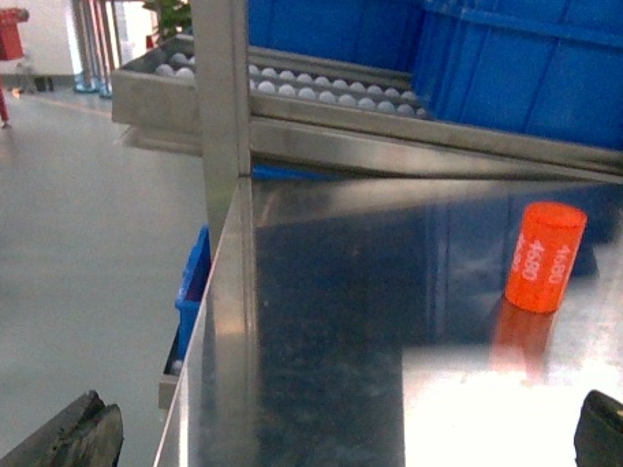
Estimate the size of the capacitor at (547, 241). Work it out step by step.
Actual span: about 9.5 cm
Endpoints: (525, 311), (560, 203)
Span in the image = sqrt((560 - 525)^2 + (311 - 203)^2) = 114 px
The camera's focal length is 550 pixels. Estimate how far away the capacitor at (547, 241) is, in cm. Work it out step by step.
Depth = focal length * actual span / span in the image = 550 * 9.5 / 114 = 45.8 cm
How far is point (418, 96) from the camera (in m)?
0.996
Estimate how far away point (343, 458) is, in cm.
32.5
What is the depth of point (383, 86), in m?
1.156
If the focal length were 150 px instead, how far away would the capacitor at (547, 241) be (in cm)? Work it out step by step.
Depth = focal length * actual span / span in the image = 150 * 9.5 / 114 = 12.5 cm
